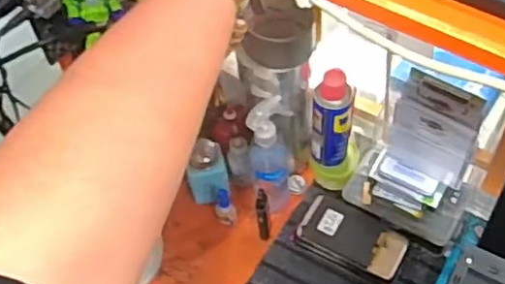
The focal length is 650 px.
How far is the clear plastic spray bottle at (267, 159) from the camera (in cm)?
81.9
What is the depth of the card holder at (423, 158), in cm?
79.8
